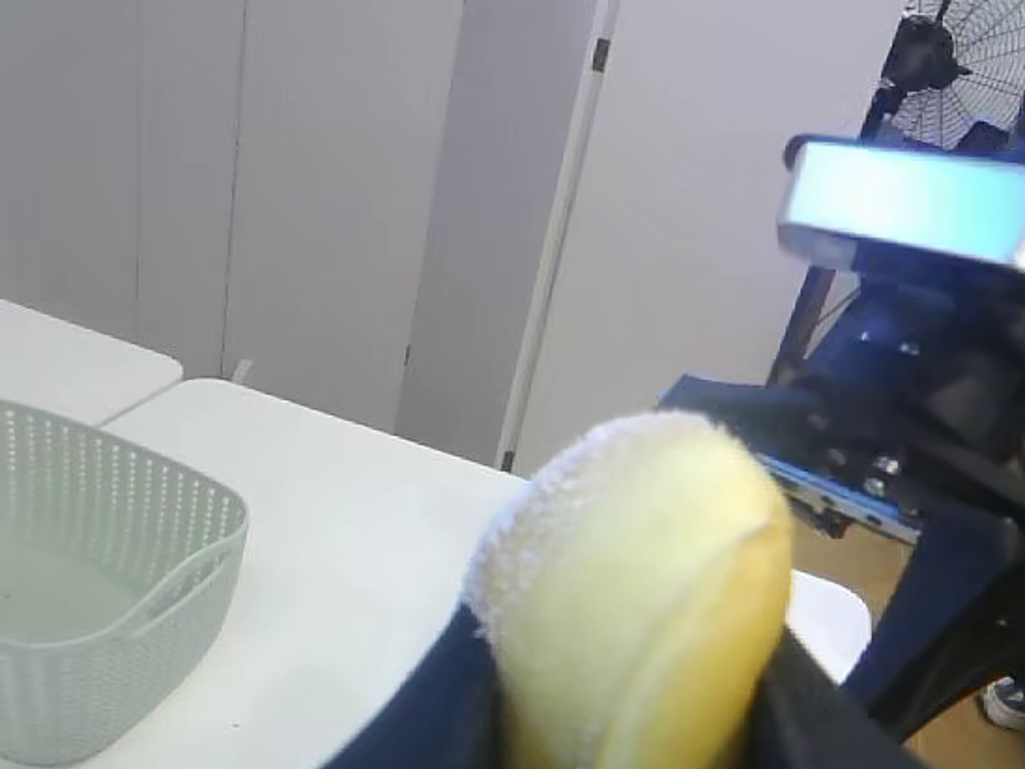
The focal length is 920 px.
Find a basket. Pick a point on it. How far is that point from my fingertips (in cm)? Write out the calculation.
Where the fingertips would meet: pixel (617, 661), depth ≈ 12.0 cm
Basket: pixel (122, 543), depth ≈ 54.6 cm
Forward = object depth - fingertip depth = 54.6 - 12.0 = 42.6 cm
Right of the fingertips ≈ -28.3 cm
Down from the fingertips ≈ 4.2 cm
Total distance = sqrt(forward^2 + right^2 + down^2) = sqrt(42.6^2 + (-28.3)^2 + 4.2^2) = 51.3 cm
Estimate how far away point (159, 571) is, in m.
0.538
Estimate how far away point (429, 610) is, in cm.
59.7
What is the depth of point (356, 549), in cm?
63.4
